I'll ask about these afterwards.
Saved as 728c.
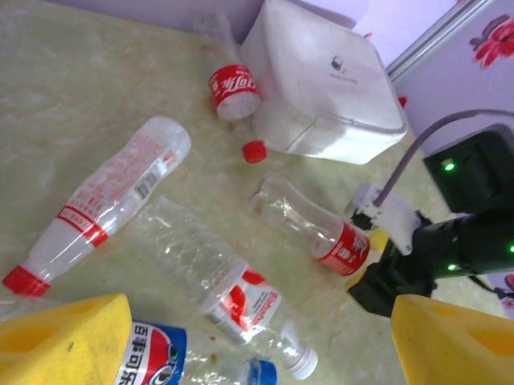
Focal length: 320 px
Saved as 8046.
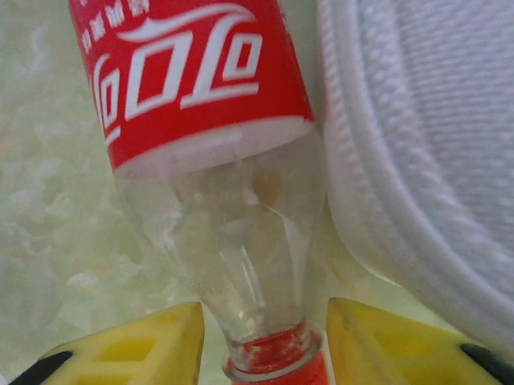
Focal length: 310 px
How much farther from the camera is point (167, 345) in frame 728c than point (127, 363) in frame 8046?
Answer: 186 mm.
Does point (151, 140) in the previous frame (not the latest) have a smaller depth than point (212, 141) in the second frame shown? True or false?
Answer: False.
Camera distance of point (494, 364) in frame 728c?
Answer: About 59 mm.
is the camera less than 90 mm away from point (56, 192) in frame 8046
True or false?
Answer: False.
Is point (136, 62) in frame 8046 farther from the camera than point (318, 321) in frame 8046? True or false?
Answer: False.
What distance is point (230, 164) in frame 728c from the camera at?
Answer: About 427 mm.
